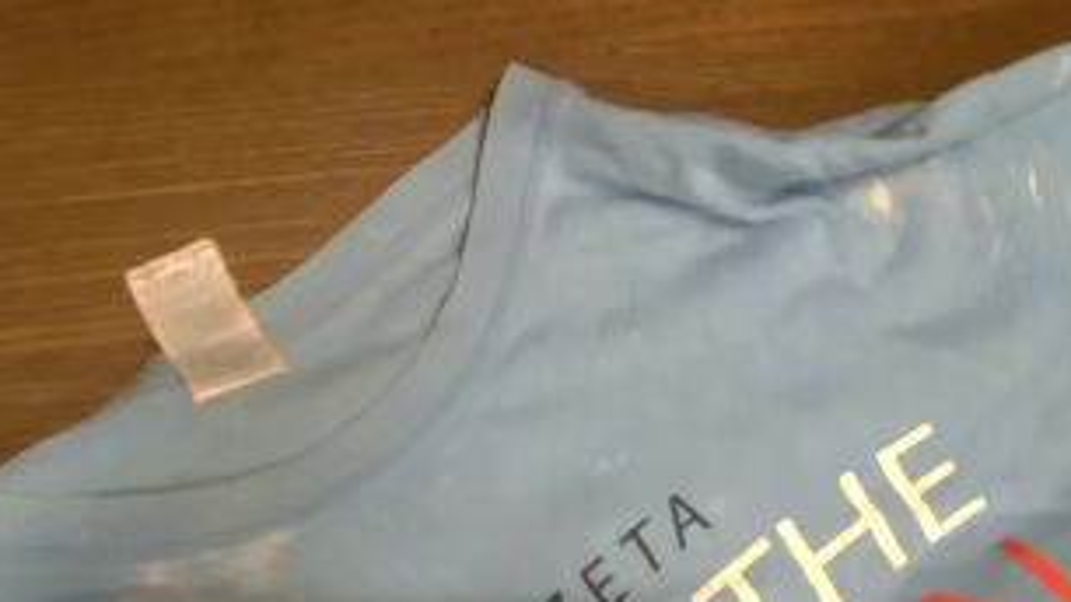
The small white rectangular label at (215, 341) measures 2.7 cm across.
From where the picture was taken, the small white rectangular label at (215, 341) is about 32.2 cm away.
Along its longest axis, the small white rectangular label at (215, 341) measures 4.5 cm.
